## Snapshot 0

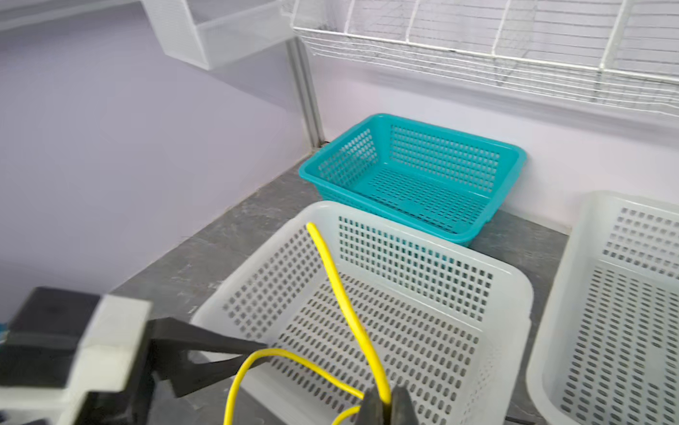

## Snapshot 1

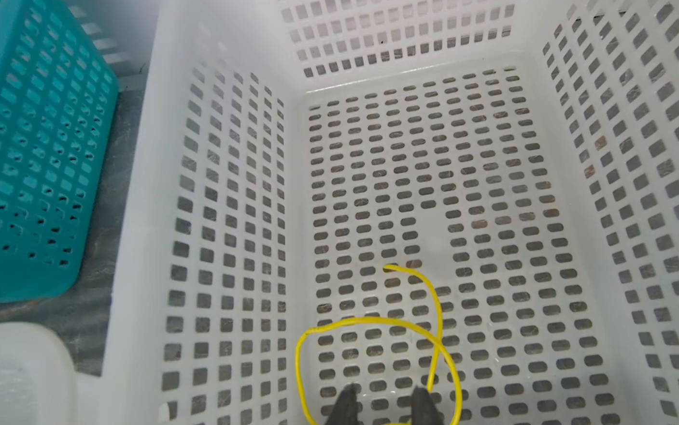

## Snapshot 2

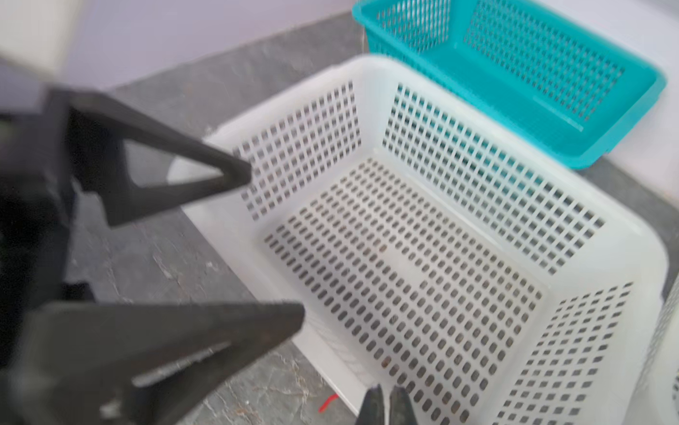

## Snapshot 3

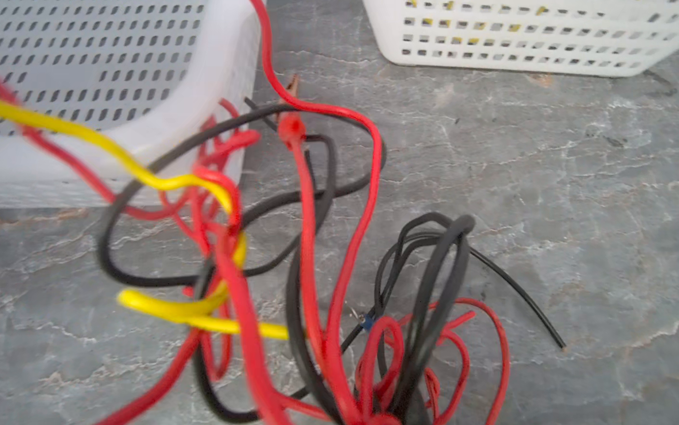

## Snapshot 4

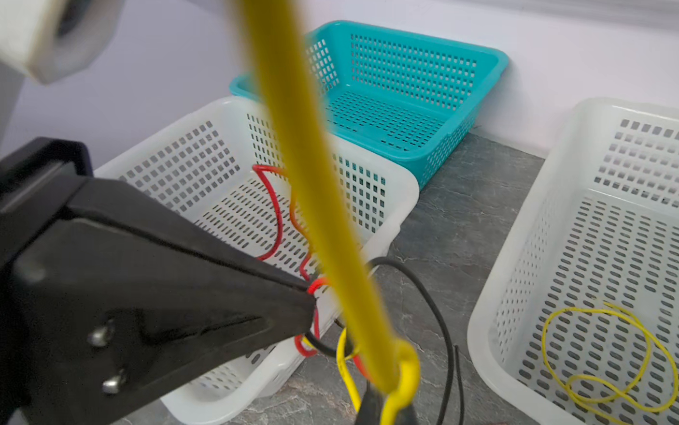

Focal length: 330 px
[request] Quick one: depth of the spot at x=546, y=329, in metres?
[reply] 0.284
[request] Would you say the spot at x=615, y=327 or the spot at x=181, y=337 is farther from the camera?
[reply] spot at x=615, y=327
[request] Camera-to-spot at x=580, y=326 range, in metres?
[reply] 0.284
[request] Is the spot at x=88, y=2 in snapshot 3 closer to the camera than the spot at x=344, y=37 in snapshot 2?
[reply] Yes.
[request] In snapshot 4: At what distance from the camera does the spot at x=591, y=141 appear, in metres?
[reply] 0.352
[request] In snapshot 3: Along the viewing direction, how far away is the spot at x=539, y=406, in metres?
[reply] 0.151
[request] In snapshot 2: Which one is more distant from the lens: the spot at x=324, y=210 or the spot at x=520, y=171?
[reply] spot at x=324, y=210
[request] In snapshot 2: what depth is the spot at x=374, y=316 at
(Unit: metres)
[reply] 0.311
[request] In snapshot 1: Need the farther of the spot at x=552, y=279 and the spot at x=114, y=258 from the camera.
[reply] spot at x=114, y=258
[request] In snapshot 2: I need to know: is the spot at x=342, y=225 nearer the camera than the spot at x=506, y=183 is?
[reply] No.
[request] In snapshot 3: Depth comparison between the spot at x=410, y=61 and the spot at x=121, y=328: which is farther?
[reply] spot at x=410, y=61
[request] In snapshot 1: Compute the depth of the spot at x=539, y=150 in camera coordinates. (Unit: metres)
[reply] 0.211
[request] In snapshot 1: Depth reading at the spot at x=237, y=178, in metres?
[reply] 0.200
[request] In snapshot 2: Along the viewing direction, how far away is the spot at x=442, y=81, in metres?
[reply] 0.355
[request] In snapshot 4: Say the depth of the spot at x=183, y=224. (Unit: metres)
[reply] 0.118
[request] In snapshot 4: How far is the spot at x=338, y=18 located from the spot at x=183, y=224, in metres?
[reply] 0.618
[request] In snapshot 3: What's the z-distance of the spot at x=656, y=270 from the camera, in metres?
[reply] 0.167
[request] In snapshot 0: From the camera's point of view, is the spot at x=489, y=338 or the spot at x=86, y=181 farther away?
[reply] spot at x=86, y=181
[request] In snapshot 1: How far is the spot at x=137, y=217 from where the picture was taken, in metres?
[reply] 0.153
